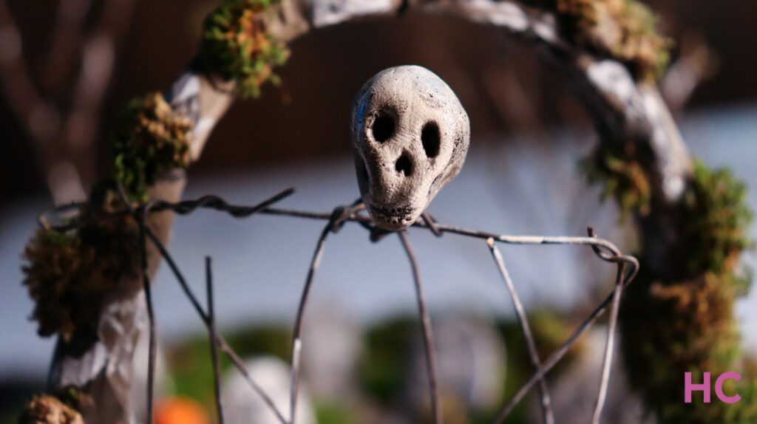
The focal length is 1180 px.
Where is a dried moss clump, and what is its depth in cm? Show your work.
Pixel: (80, 267)
Edges: (40, 334), (120, 202)
Size in pixels = √((120 - 40)² + (334 - 202)²) = 154 px
Actual size ≈ 2.7 cm
Depth = focal length × actual size / size in pixels = 1180 × 2.7 / 154 = 20.7 cm
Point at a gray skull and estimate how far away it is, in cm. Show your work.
Pixel: (406, 142)
Edges: (392, 229), (415, 66)
Size in pixels = √((415 - 392)² + (229 - 66)²) = 165 px
Actual size ≈ 2.3 cm
Depth = focal length × actual size / size in pixels = 1180 × 2.3 / 165 = 16.4 cm
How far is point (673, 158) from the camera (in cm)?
23.7
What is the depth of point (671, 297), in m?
0.24
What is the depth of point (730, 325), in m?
0.24
